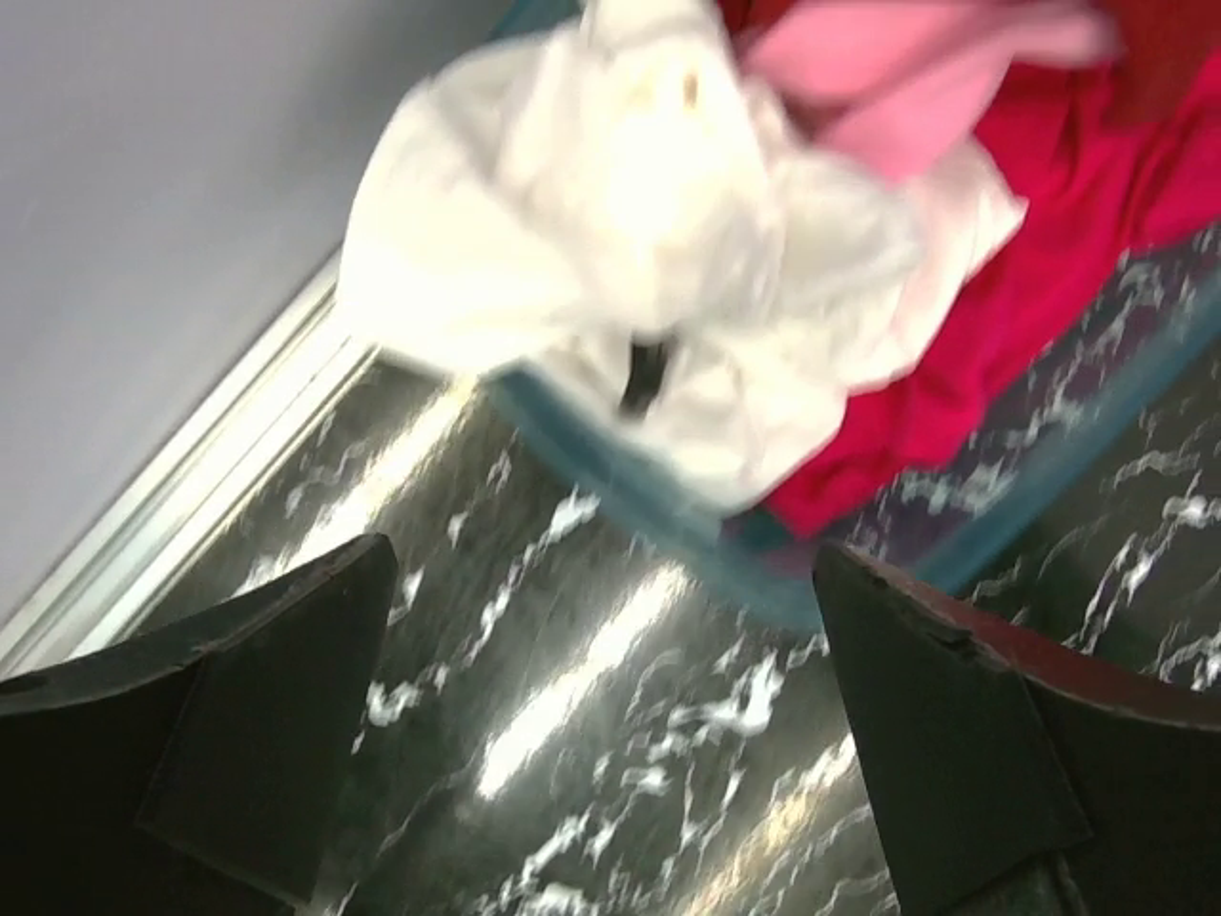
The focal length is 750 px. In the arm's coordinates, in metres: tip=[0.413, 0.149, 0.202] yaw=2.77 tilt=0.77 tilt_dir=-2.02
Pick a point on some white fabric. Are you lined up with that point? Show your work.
White fabric: at (586, 189)
Spot straight below the gripper: (584, 487)
Offset right in the image ~ -0.002 m
Offset up in the image ~ 0.088 m
Image right, in the arm's axes = (cos(yaw), sin(yaw)) = (cos(2.77), sin(2.77)) = (-0.932, 0.363)
Image up, in the arm's axes = (-sin(yaw), cos(yaw)) = (-0.363, -0.932)
Move = offset right * image right + offset up * image up = -0.002 * (-0.932, 0.363) + 0.088 * (-0.363, -0.932) = (-0.030, -0.083) m
Goal = tip + move = (0.413, 0.149) + (-0.030, -0.083) = (0.383, 0.066) m
Distance to move = sqrt((-0.030)**2 + (-0.083)**2) = 0.088 m
Lined up (within 0.02 m)? 0.088 >= 0.02, so no
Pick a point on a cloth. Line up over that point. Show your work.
Cloth: at (1109, 191)
Spot straight below the gripper: (584, 487)
Offset right in the image ~ 0.199 m
Offset up in the image ~ 0.111 m
Image right, in the arm's axes = (cos(yaw), sin(yaw)) = (cos(2.77), sin(2.77)) = (-0.932, 0.363)
Image up, in the arm's axes = (-sin(yaw), cos(yaw)) = (-0.363, -0.932)
Move = offset right * image right + offset up * image up = 0.199 * (-0.932, 0.363) + 0.111 * (-0.363, -0.932) = (-0.226, -0.031) m
Goal = tip + move = (0.413, 0.149) + (-0.226, -0.031) = (0.187, 0.118) m
Distance to move = sqrt((-0.226)**2 + (-0.031)**2) = 0.228 m
Lined up before the move (within 0.02 m)? 0.228 >= 0.02, so no
